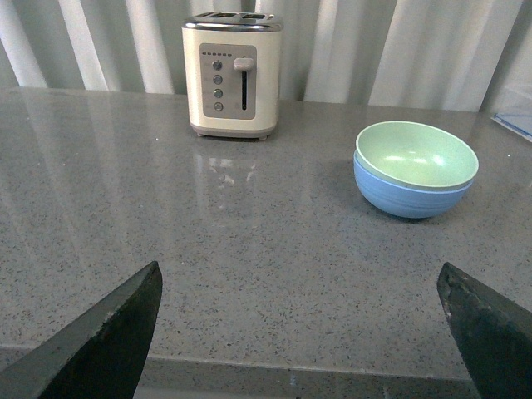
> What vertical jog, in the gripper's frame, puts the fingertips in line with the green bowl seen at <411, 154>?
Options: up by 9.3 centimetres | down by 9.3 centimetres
down by 9.3 centimetres
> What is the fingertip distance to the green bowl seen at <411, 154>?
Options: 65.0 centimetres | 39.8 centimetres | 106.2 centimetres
39.8 centimetres
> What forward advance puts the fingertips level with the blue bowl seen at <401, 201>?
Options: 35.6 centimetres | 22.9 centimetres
22.9 centimetres
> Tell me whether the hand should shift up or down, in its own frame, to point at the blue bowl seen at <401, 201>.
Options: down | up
down
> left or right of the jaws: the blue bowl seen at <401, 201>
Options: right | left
right
